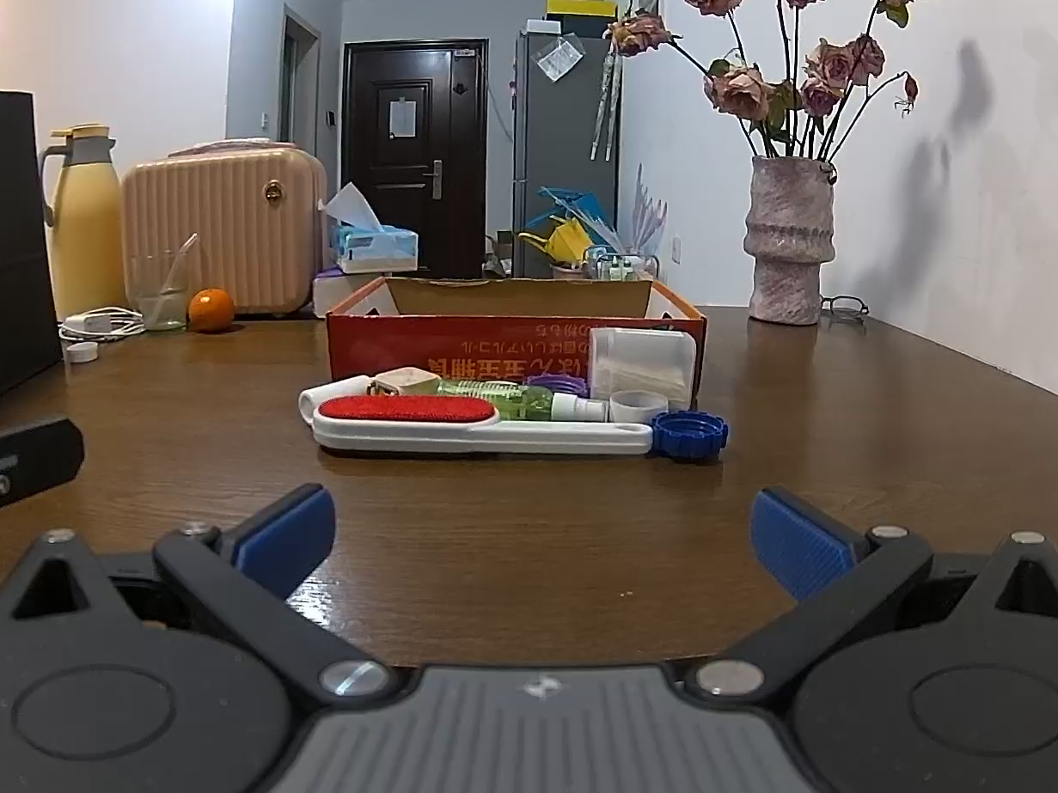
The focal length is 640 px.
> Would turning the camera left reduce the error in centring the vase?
No
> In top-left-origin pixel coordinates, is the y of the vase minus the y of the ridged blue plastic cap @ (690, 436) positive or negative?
Negative
